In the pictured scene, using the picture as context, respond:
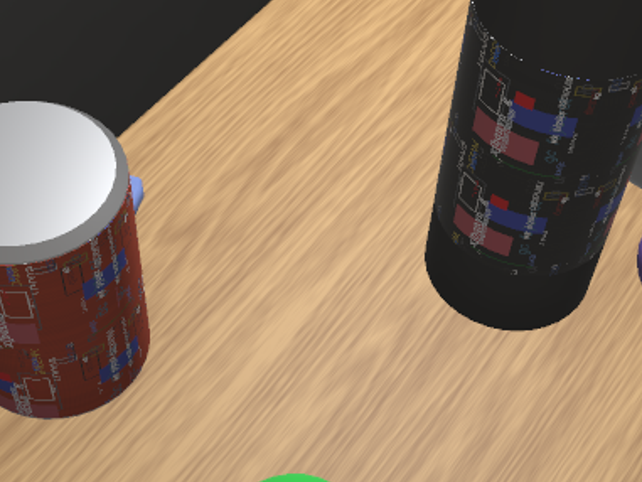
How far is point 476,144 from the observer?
458 millimetres

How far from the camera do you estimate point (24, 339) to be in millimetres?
442

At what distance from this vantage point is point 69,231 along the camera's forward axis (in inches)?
16.19

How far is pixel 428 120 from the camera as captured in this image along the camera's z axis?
60.4 cm

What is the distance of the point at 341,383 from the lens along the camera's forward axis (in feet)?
1.67

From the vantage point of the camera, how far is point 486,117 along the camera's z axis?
0.45m

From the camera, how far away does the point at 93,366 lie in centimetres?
46.8
